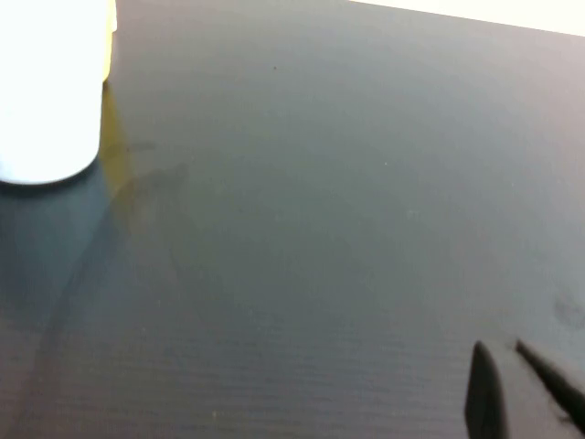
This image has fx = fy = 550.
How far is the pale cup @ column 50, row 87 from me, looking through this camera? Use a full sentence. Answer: The pale cup @ column 50, row 87 has a depth from the camera of 19.9 cm.
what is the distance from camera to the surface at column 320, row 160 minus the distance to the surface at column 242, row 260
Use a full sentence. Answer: Taking the surface at column 242, row 260 as the reference, the surface at column 320, row 160 is farther away by 6.0 cm.
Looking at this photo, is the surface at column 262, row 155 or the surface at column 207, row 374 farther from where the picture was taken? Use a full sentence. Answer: Of the pair the surface at column 262, row 155 and the surface at column 207, row 374, the one farther out is the surface at column 262, row 155.
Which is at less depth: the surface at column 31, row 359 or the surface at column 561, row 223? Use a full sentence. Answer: Looking at the surface at column 31, row 359 and the surface at column 561, row 223, what sits nearer the lens is the surface at column 31, row 359.
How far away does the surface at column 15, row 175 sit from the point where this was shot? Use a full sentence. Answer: Measured from the camera, the surface at column 15, row 175 is 21.9 cm away.
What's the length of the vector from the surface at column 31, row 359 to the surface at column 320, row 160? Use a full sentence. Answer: From the surface at column 31, row 359 to the surface at column 320, row 160 it is 15.8 cm.
